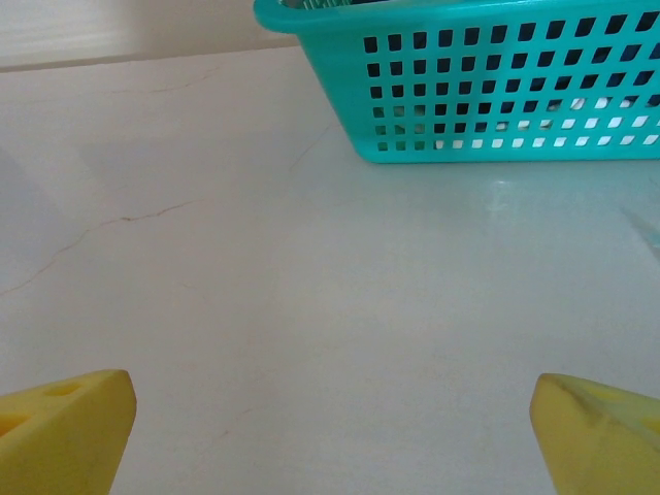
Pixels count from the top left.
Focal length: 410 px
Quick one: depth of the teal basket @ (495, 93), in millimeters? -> 193 millimeters
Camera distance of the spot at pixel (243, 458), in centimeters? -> 15.7 centimeters
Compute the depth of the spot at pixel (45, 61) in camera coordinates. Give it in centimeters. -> 48.3 centimeters
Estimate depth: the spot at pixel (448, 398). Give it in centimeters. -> 15.9 centimeters
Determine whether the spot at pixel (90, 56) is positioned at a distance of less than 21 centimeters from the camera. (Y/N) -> N
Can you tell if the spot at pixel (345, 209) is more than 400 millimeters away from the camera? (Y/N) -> N
